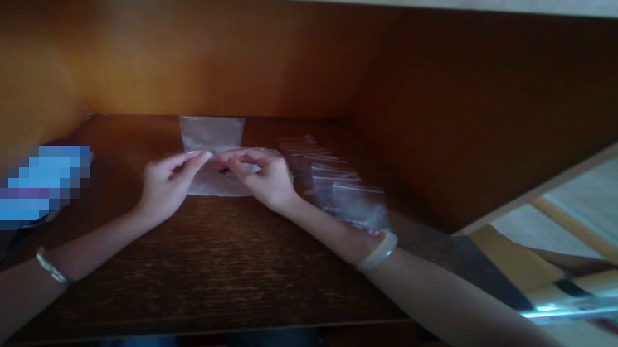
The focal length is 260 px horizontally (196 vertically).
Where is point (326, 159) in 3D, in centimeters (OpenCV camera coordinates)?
(2.6, -3.2, 46.0)

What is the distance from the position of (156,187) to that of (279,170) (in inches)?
5.86

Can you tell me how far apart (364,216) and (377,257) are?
97 millimetres

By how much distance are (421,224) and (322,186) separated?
0.461 feet

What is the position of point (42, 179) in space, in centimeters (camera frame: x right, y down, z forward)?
(-32.9, 1.7, 26.6)

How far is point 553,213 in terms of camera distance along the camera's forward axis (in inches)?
21.25

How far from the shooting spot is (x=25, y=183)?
0.816 feet

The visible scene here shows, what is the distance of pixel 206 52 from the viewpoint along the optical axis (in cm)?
40.3

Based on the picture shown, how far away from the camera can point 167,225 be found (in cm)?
31.3

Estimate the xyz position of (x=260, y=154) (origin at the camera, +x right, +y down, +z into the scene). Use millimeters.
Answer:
(-60, -31, 334)

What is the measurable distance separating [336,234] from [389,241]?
0.162ft

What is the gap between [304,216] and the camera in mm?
330

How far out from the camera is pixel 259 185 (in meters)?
0.32

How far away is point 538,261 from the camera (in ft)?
1.88

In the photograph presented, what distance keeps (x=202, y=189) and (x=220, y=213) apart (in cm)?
5.7

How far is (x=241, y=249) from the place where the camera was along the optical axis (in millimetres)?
319

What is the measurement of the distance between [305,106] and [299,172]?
0.720 feet

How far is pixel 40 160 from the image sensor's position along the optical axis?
26.4cm
